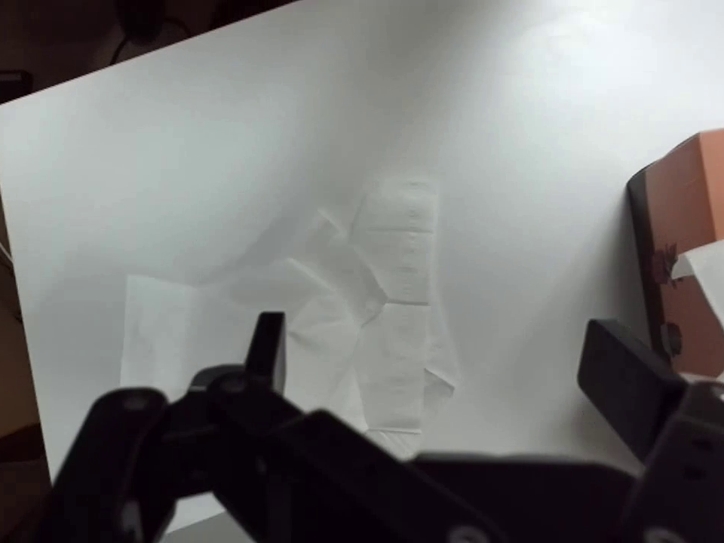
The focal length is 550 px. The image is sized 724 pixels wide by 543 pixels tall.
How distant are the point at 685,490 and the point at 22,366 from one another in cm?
116.9

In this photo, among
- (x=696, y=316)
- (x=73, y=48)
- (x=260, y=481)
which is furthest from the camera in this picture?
(x=73, y=48)

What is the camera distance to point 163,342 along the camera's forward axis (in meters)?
0.49

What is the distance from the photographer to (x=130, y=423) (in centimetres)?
9.9

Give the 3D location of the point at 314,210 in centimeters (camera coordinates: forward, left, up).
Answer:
(47.6, 4.1, 5.3)

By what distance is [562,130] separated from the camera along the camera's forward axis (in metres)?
0.45

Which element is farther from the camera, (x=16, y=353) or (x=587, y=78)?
(x=16, y=353)

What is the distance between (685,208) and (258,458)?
1.105 feet

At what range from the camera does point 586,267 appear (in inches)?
17.40

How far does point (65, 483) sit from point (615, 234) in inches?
17.13

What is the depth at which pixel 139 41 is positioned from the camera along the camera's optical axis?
130.2 centimetres

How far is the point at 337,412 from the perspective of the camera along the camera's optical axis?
0.46m

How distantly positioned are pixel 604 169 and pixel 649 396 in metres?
0.35

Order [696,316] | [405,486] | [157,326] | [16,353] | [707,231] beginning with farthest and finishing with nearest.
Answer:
1. [16,353]
2. [157,326]
3. [696,316]
4. [707,231]
5. [405,486]

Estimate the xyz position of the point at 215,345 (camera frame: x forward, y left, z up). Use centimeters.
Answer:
(48.3, 13.0, -6.5)

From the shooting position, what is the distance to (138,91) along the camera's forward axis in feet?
1.66

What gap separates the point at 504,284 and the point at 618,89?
17.6 centimetres

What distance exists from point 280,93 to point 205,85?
7.2cm

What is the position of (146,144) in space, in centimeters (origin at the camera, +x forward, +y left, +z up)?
(50.3, 20.0, 11.8)

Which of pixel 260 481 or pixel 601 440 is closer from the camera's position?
pixel 260 481

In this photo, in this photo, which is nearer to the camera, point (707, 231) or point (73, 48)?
point (707, 231)

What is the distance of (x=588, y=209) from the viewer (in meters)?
0.44

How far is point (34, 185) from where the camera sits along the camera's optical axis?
0.52m
